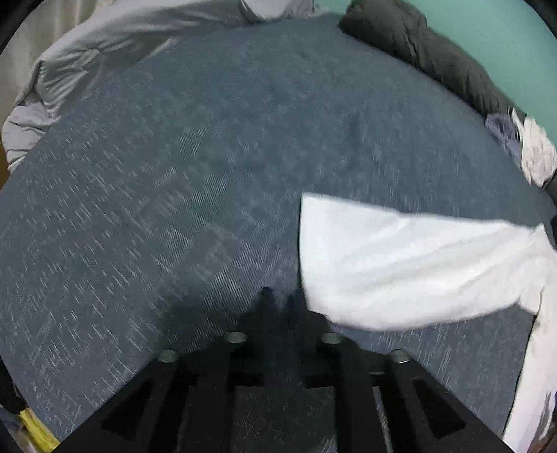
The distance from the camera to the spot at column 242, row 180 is 164 mm.
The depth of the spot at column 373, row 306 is 132 mm.
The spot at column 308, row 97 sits 243 mm from the camera.
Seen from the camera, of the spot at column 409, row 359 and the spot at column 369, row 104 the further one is the spot at column 369, row 104.
